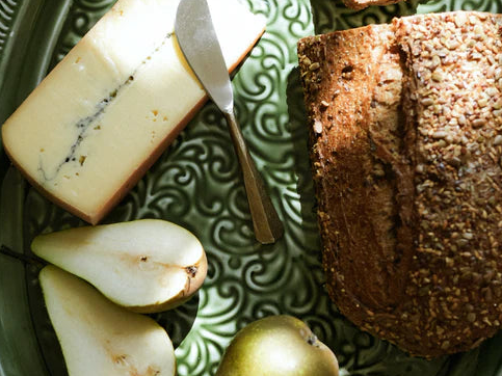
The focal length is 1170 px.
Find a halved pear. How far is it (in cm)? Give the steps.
Location: (131, 260)
Opposite edges: (32, 244), (206, 273)
Apparent size = sqrt((206 - 32)^2 + (273 - 244)^2) = 176 px
Real size ≈ 7.9 cm
Distance = focal length * real size / apparent size = 1170 * 7.9 / 176 = 52.5 cm
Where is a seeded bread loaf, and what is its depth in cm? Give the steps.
Location: (423, 173)
Opposite edges: (413, 16), (437, 355)
Apparent size = sqrt((437 - 413)^2 + (355 - 16)^2) = 340 px
Real size ≈ 14.7 cm
Distance = focal length * real size / apparent size = 1170 * 14.7 / 340 = 50.6 cm
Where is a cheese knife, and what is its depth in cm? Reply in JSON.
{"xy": [221, 95], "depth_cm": 54.2}
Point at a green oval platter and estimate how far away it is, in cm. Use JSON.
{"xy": [199, 183], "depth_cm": 55.2}
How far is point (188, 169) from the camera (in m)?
0.553
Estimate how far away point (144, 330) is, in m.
0.531
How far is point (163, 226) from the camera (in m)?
0.533
